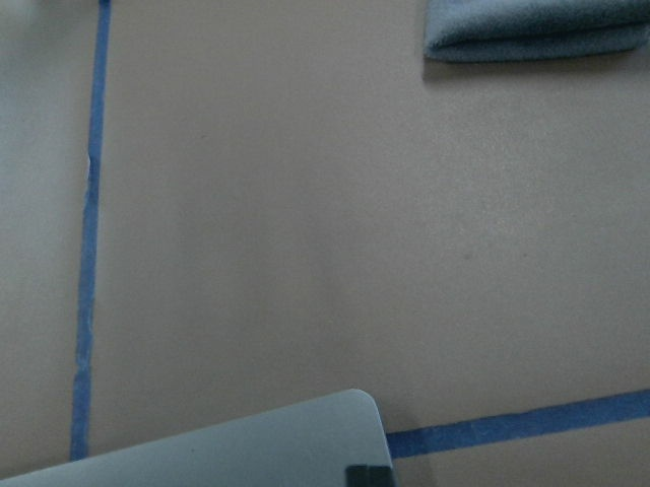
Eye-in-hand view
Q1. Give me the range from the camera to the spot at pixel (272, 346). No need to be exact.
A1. 23 centimetres

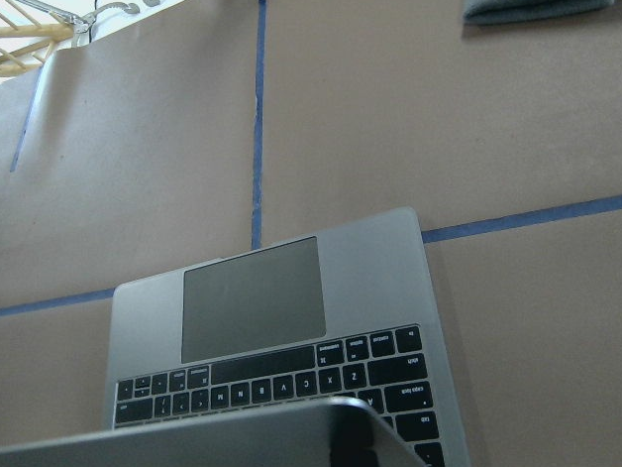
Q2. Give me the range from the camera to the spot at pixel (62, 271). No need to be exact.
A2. 52 centimetres

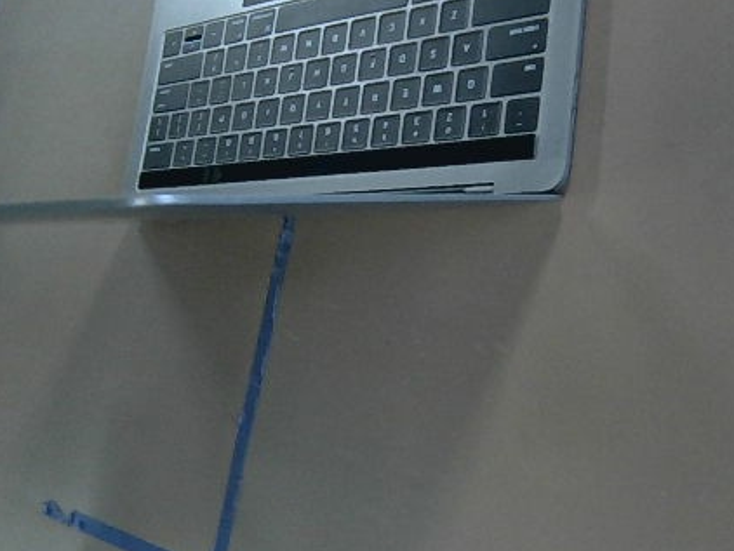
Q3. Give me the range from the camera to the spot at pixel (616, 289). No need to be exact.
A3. 32 centimetres

